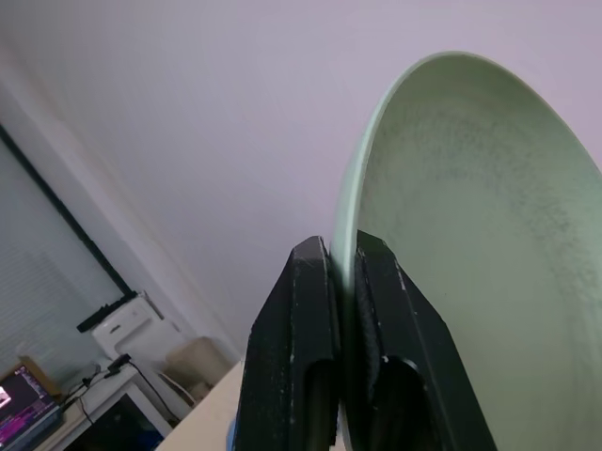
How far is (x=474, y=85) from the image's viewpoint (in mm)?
150

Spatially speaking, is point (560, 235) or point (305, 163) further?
point (305, 163)

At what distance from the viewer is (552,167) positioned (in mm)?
181

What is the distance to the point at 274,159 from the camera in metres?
0.867

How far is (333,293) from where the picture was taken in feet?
0.231

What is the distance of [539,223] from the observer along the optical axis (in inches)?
7.09

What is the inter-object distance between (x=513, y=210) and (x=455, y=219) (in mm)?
45

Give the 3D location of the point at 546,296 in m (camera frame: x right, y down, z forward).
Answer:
(0.116, 0.033, 0.171)

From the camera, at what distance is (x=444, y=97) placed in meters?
0.143

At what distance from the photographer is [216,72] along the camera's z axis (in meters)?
0.832

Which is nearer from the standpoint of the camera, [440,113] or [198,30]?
[440,113]

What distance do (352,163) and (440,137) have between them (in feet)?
0.229

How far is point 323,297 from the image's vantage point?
0.067 metres

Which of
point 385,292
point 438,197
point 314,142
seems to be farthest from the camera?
point 314,142

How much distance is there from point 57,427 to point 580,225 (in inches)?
64.32

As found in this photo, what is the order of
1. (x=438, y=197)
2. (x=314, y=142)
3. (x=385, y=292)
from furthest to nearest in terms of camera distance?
(x=314, y=142) > (x=438, y=197) > (x=385, y=292)

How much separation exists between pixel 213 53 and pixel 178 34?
0.102 metres

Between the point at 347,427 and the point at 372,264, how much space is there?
3.1cm

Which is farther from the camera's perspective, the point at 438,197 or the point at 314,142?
the point at 314,142

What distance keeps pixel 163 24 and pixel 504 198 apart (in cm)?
90.4

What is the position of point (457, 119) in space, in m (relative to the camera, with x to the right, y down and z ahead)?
(0.066, -0.043, 0.151)

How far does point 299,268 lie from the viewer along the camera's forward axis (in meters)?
0.073

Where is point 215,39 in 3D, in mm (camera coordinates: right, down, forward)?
(-175, -401, 794)
